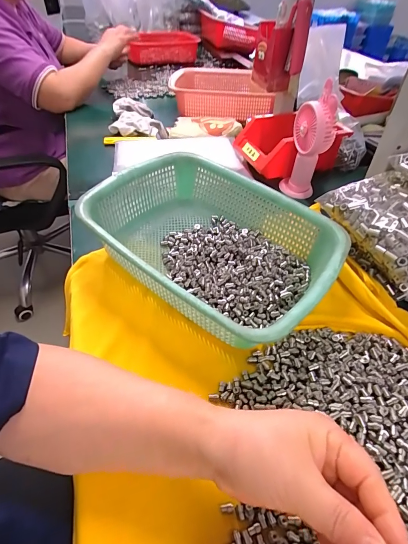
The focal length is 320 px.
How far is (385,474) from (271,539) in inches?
4.13

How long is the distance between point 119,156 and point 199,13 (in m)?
1.15

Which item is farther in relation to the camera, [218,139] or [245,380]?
[218,139]

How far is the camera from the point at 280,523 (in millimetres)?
240

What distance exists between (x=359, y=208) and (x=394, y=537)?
1.049 feet

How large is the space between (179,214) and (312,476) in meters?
0.40

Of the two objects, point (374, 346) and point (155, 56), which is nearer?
point (374, 346)

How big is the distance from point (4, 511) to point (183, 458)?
295 mm

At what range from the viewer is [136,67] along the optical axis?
1168 millimetres

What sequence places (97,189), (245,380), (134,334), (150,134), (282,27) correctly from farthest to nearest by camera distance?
(150,134) → (282,27) → (97,189) → (134,334) → (245,380)

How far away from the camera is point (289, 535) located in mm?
235

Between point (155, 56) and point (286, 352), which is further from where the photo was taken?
point (155, 56)

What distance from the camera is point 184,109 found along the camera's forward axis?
784 millimetres

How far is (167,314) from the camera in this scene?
375 millimetres

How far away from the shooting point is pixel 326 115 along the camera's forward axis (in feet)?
1.52

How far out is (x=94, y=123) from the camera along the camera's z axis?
3.017 ft

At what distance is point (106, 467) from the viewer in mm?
236

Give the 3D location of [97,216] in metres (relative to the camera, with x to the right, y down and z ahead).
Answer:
(-0.135, -0.071, 0.405)

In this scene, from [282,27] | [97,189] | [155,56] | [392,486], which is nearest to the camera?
[392,486]

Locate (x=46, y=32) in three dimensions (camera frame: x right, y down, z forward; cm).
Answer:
(-50.9, -77.5, 103.9)

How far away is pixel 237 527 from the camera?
0.783 ft

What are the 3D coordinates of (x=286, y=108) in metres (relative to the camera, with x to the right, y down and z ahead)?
(0.169, -0.334, 0.653)

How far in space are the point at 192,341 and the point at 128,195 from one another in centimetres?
22.1
